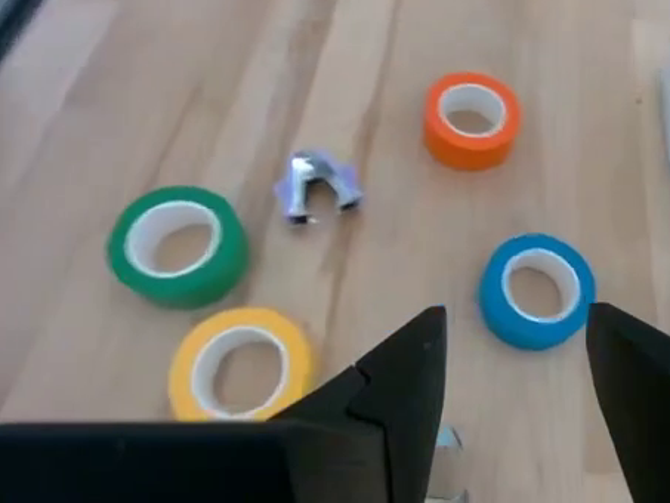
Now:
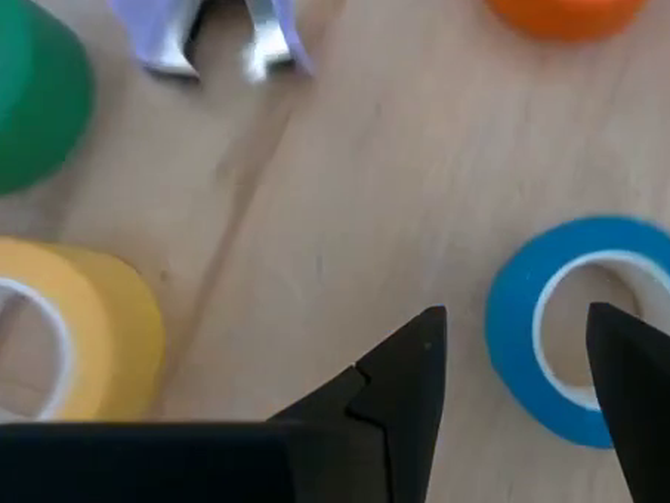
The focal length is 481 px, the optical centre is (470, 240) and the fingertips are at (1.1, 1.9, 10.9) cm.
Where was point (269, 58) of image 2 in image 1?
[343, 203]
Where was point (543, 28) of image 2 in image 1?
[468, 166]
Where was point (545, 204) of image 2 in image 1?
[492, 242]
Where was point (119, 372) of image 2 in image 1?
[307, 373]
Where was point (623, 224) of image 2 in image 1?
[531, 237]
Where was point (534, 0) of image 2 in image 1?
[461, 153]
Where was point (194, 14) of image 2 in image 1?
[305, 188]
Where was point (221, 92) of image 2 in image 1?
[315, 228]
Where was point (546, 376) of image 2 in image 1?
[518, 312]
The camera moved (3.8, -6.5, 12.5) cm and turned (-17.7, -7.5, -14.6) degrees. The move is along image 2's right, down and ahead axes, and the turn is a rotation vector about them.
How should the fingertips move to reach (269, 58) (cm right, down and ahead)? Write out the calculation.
In image 1: (343, 203)
Lens distortion: small
With the camera's turn undone = (343, 203) rotated by (17.7, 7.5, 14.6) degrees = (434, 23)
Shift in x = 434 - 269 = 165 px
Pixels from centre = 434 - 470 = -36 px
Depth = (focal length * move right - pixels from centre * move ahead) / shift = (481 * 3.8 - (-36) * 12.5) / 165 = (1827.8 - (-450)) / 165 = 2277.8 / 165 = 13.8 cm
Right of the camera = (x - centre x) * depth / focal length = (269 - 470) * 13.8 / 481 = -5.8 cm
Down from the camera = (y - centre y) * depth / focal length = (58 - 240) * 13.8 / 481 = -5.2 cm
Offset = (right, down, depth) - fingertips = (-5.8, -5.2, 13.8) - (1.1, 1.9, 10.9) = (-6.9, -7.1, 2.9) cm
Is that point where the fingertips would close? no
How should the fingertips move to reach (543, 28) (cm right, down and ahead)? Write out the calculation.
In image 1: (468, 166)
Lens distortion: small
With the camera's turn undone = (468, 166) rotated by (17.7, 7.5, 14.6) degrees = (576, 11)
Shift in x = 576 - 543 = 33 px
Pixels from centre = 576 - 470 = 106 px
Depth = (focal length * move right - pixels from centre * move ahead) / shift = (481 * 3.8 - 106 * 12.5) / 33 = (1827.8 - 1325) / 33 = 502.8 / 33 = 15.2 cm
Right of the camera = (x - centre x) * depth / focal length = (543 - 470) * 15.2 / 481 = 2.3 cm
Down from the camera = (y - centre y) * depth / focal length = (28 - 240) * 15.2 / 481 = -6.7 cm
Offset = (right, down, depth) - fingertips = (2.3, -6.7, 15.2) - (1.1, 1.9, 10.9) = (1.2, -8.6, 4.3) cm
Is that point where the fingertips would close? no
